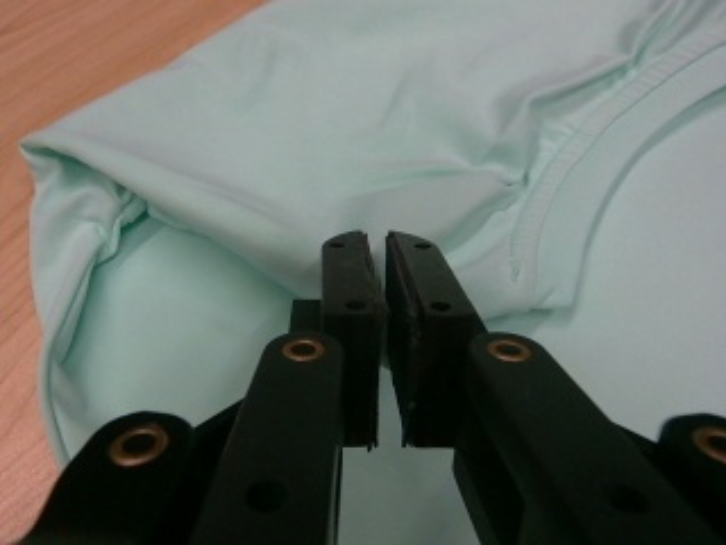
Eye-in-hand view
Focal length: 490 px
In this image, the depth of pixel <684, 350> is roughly 12 cm.
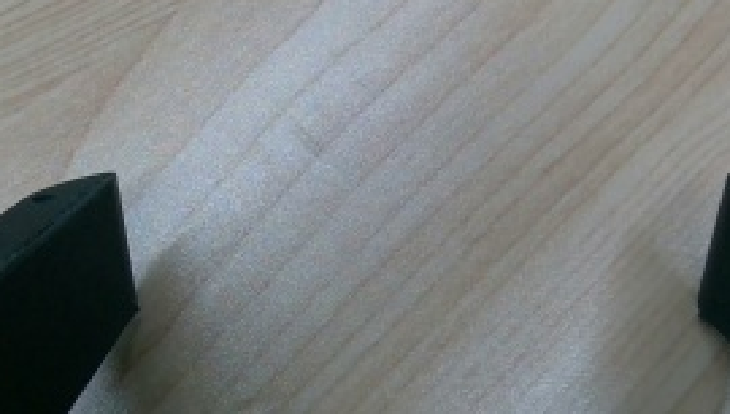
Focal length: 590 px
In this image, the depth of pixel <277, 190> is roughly 10 cm.
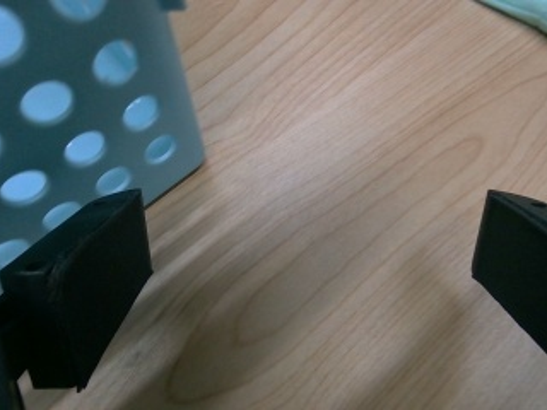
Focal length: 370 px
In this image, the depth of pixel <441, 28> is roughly 15 cm.
